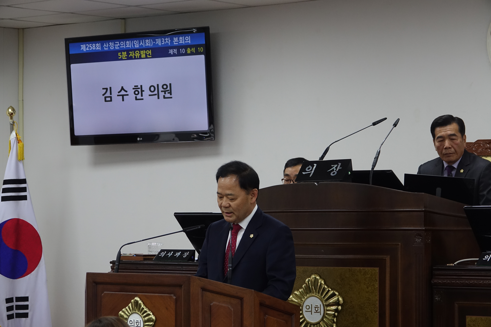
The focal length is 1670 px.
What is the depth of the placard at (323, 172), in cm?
761.8
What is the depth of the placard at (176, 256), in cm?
818.1
